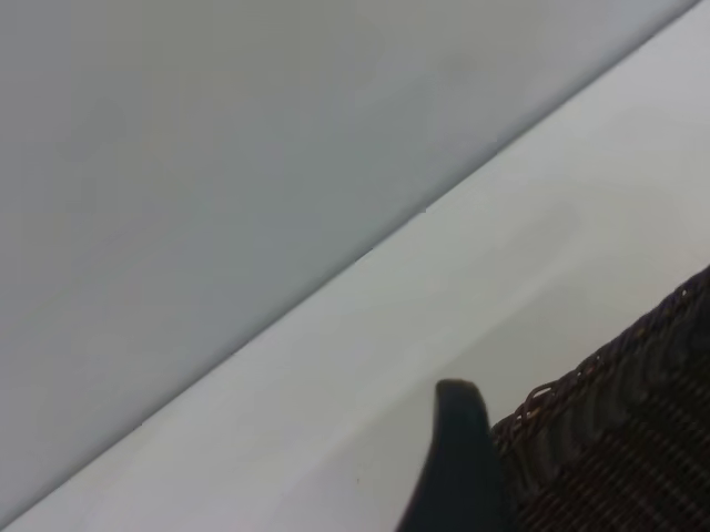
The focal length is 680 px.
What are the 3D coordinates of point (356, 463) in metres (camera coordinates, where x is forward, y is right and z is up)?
(0.590, -0.005, -0.165)

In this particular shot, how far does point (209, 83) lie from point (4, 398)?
332mm

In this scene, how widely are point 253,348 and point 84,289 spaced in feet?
0.580

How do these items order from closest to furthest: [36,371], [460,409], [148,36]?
[460,409] → [148,36] → [36,371]

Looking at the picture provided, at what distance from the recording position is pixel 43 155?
47.9cm

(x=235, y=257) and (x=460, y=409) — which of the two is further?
(x=235, y=257)

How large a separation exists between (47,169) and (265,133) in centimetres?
17.1

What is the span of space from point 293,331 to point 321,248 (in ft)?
0.299

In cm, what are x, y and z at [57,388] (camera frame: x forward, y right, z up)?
(62.4, -27.8, -10.4)

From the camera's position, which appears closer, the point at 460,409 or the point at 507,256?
the point at 460,409

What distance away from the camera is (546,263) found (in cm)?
64.0

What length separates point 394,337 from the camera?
653 mm

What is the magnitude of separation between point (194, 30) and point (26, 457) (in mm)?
441

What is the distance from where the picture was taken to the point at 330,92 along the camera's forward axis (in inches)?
22.77

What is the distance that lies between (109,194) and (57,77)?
0.103 m

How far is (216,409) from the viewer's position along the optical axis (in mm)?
658

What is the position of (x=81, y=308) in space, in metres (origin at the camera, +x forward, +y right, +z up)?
(0.583, -0.239, -0.029)

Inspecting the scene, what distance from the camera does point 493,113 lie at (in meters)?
0.713

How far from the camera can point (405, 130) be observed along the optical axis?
0.661 meters

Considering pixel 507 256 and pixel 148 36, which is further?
pixel 507 256

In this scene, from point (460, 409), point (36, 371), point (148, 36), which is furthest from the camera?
point (36, 371)

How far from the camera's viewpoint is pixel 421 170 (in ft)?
2.331

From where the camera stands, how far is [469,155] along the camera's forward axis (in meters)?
0.739
